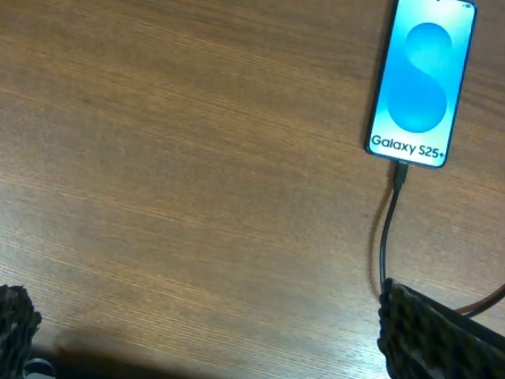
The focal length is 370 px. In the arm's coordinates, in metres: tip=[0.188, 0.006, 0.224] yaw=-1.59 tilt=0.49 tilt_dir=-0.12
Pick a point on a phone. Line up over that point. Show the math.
Phone: pixel (432, 25)
Where the gripper would land: (195, 221)
Error right in the image ≈ 0.216 m
Error up in the image ≈ 0.180 m
Image right, in the arm's axes = (cos(yaw), sin(yaw)) = (cos(-1.59), sin(-1.59)) = (-0.019, -1.000)
Image up, in the arm's axes = (-sin(yaw), cos(yaw)) = (1.000, -0.019)
Move = error right * image right + error up * image up = 0.216 * (-0.019, -1.000) + 0.180 * (1.000, -0.019) = (0.176, -0.219) m
New position = tip + move = (0.188, 0.006) + (0.176, -0.219) = (0.364, -0.213) m
Length of the move = sqrt(0.176^2 + (-0.219)^2) = 0.281 m
Lined up already (within 0.02 m)? 0.281 >= 0.02, so no
